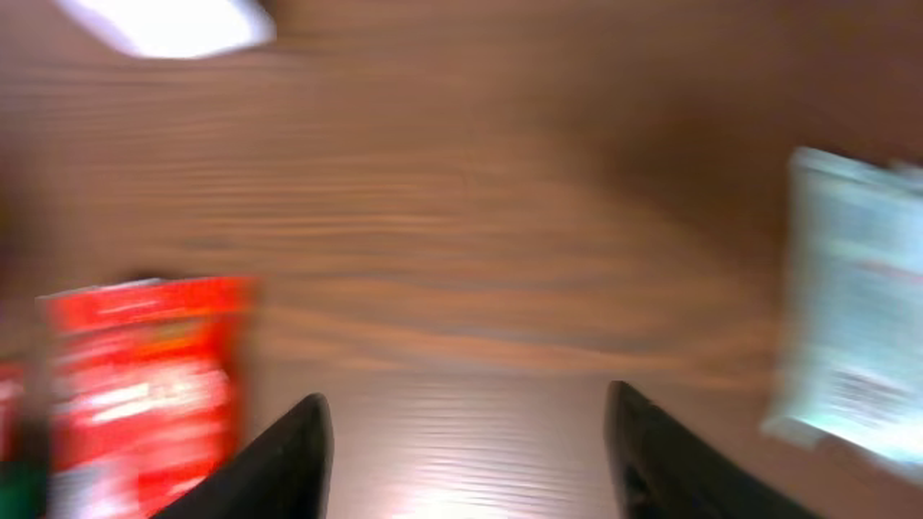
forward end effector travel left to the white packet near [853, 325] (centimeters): 11.2
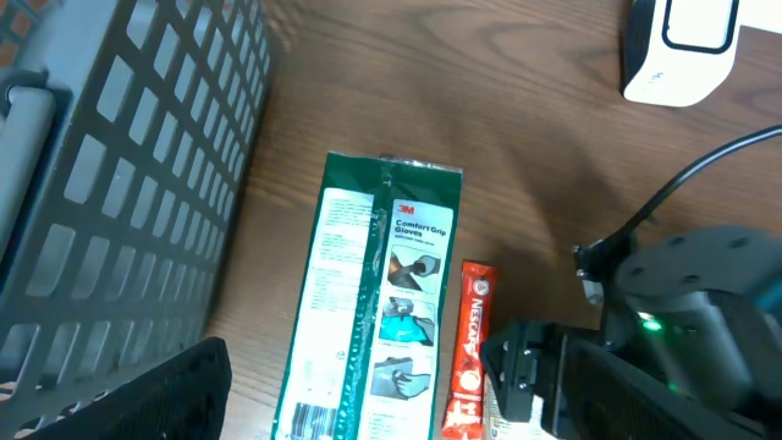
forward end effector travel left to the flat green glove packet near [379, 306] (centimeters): 21.8
